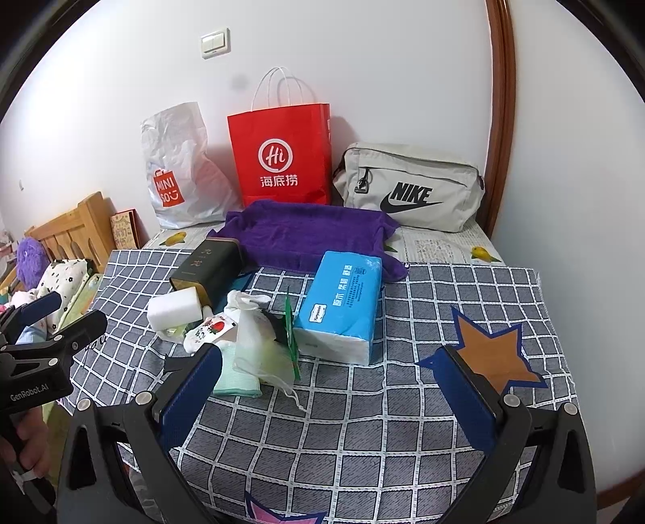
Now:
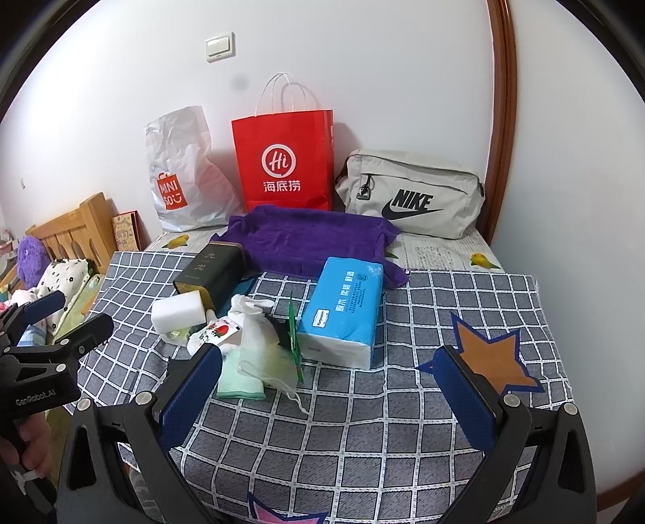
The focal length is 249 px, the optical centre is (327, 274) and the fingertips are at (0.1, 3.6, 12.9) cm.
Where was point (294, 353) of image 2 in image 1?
[290, 349]
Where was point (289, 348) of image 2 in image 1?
[286, 344]
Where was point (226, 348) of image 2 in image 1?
[222, 345]
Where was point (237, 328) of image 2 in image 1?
[232, 324]
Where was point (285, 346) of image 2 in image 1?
[282, 342]
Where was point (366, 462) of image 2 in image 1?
[365, 461]
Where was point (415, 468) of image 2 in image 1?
[416, 467]
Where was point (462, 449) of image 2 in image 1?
[463, 447]
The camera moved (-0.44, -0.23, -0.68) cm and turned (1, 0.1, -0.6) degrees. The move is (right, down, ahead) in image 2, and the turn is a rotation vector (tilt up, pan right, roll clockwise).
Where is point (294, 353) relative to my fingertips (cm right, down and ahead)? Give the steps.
Same point in image 1: (290, 349)
Lens distortion: small
With the camera's turn undone = (290, 349) rotated by (-1, -0.1, 0.6) degrees = (289, 353)
Parallax in x = 289 - 294 = -5 px, too small to triangulate
Depth by eye ~ 26.5 cm
Right of the camera ~ -3.7 cm
Down from the camera ~ 8.8 cm
From the fingertips = (right, down, depth) - fingertips = (-3.7, 8.8, 26.5) - (0.1, 3.6, 12.9) = (-3.8, 5.2, 13.6) cm
Would closing now pinch that exact spot? no
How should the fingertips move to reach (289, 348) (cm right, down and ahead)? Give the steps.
Same point in image 1: (286, 344)
Lens distortion: small
With the camera's turn undone = (286, 344) rotated by (-1, -0.1, 0.6) degrees = (285, 348)
Parallax in x = 285 - 289 = -4 px, too small to triangulate
Depth by eye ~ 29.4 cm
Right of the camera ~ -4.7 cm
Down from the camera ~ 9.1 cm
From the fingertips = (right, down, depth) - fingertips = (-4.7, 9.1, 29.4) - (0.1, 3.6, 12.9) = (-4.8, 5.5, 16.5) cm
Would closing now pinch that exact spot? no
